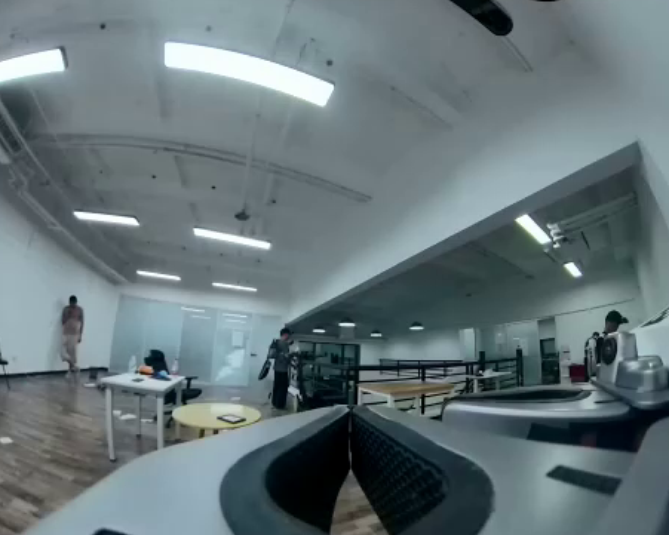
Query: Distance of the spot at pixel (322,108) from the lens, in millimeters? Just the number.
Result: 2186
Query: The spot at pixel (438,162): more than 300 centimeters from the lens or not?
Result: no
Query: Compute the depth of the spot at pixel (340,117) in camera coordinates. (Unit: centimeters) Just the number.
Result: 227.9
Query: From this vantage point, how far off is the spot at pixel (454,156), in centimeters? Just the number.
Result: 189.4
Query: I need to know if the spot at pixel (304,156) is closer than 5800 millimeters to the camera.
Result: yes
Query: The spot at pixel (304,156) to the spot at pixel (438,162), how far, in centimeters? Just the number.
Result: 161.0
